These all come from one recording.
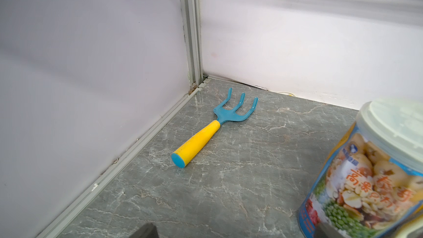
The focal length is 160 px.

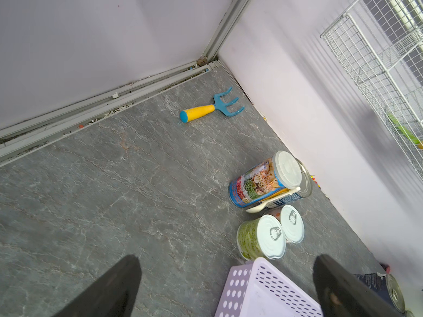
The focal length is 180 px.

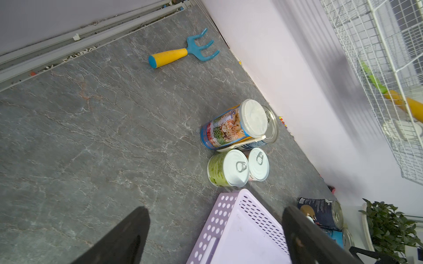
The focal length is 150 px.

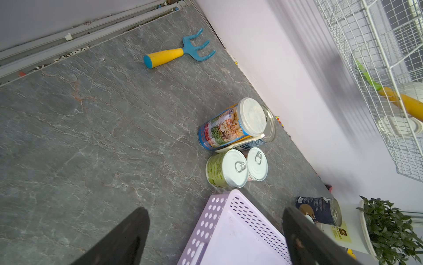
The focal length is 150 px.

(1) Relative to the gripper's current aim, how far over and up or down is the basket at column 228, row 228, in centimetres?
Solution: Shift it 3.4 centimetres right and 24.7 centimetres down.
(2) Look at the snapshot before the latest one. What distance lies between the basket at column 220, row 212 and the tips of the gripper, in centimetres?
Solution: roughly 22.9 centimetres
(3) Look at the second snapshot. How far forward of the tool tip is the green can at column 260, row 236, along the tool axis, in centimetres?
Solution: The green can at column 260, row 236 is 17.8 centimetres ahead.
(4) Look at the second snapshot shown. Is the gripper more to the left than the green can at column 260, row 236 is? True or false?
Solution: True
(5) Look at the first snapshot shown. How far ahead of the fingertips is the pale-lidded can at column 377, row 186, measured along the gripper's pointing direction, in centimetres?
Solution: 2.1 centimetres in the pointing direction.
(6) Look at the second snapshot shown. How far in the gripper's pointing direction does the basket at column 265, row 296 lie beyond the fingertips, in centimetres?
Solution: Around 14.3 centimetres forward.
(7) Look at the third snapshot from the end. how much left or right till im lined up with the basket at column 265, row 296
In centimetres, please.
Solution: 8.1 centimetres right or so.
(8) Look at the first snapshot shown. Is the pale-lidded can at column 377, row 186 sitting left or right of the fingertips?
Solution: Right, judging by the image.
